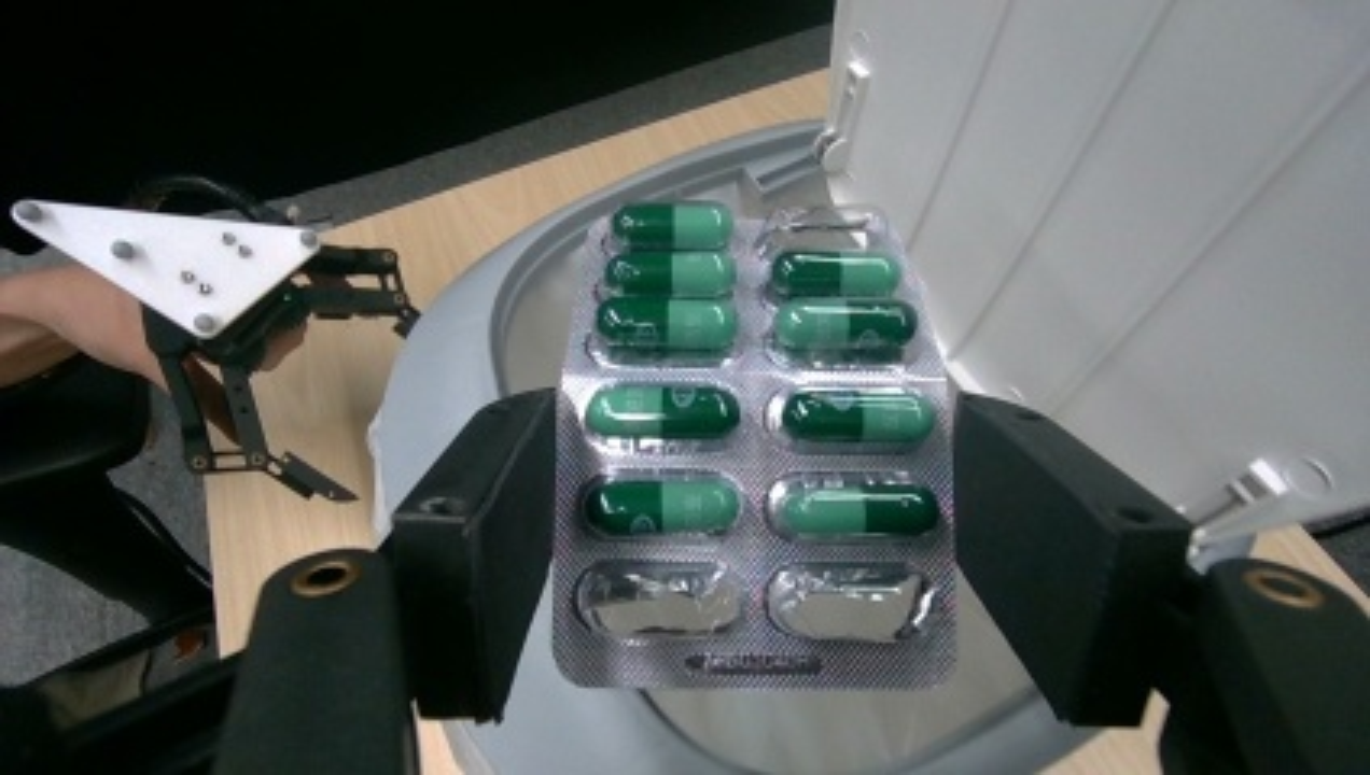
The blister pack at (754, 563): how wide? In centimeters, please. 4.9 centimeters
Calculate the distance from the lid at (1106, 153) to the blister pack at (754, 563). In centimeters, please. 12.0 centimeters
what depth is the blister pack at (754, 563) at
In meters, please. 0.083 meters
